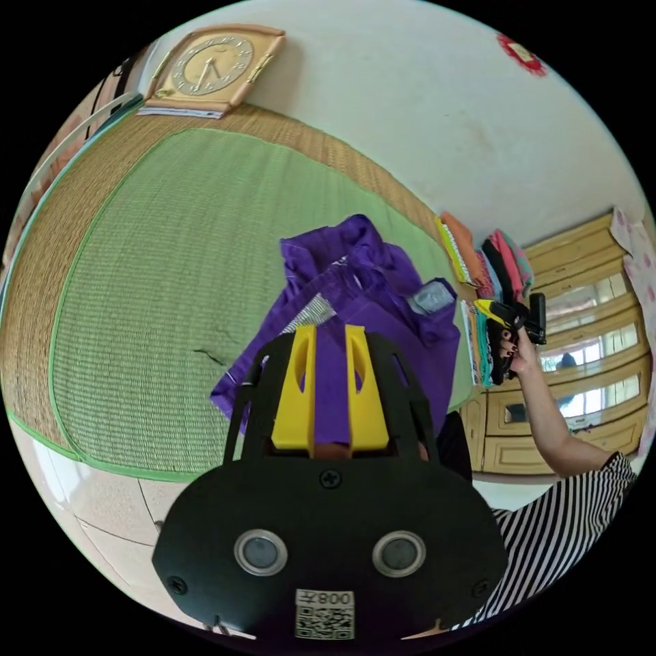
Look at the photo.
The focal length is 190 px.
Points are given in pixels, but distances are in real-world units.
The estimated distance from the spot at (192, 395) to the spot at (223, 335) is 9 cm.
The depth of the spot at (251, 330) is 26 cm.
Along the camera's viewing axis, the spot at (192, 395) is 20 cm out.
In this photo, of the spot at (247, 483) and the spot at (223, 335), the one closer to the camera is the spot at (247, 483).
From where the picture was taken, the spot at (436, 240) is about 74 cm away.
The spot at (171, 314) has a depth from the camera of 20 cm.
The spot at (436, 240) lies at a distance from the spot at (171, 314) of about 97 cm.
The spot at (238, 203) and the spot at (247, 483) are 39 cm apart.
